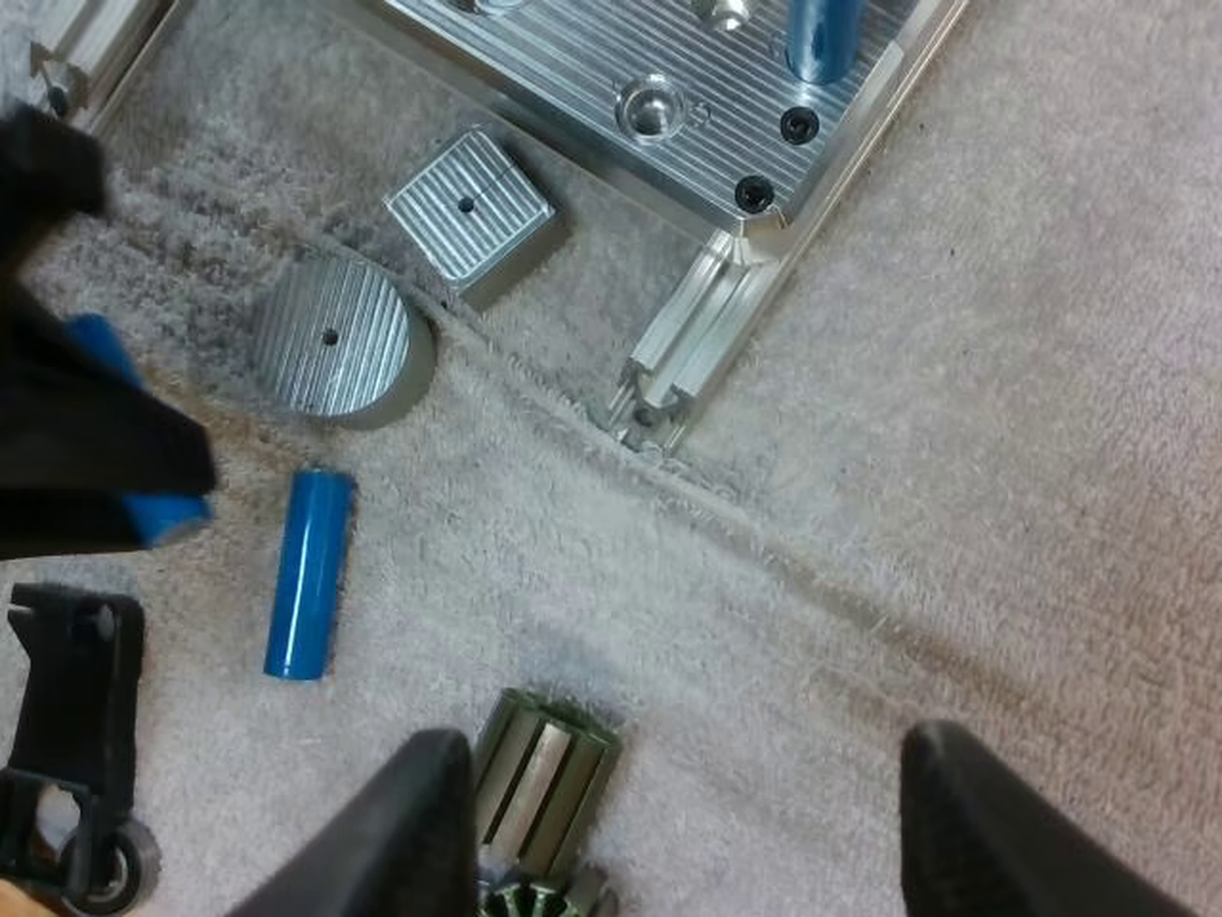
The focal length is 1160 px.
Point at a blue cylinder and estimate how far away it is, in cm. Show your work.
Position in the image: (312, 553)
Opposite edges: (295, 678), (324, 472)
Span in pixels = √((324 - 295)² + (678 - 472)²) = 208 px
Actual span ≈ 6.3 cm
Depth = focal length × actual span / span in pixels = 1160 × 6.3 / 208 = 35.1 cm
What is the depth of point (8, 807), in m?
0.365
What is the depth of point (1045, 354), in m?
0.352
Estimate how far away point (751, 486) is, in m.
0.358
